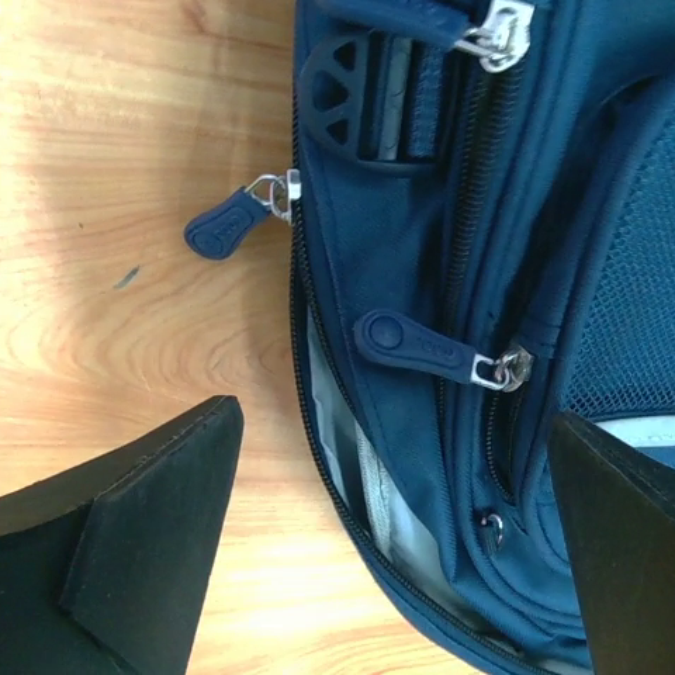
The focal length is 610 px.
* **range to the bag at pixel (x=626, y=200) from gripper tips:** 2.9 inches
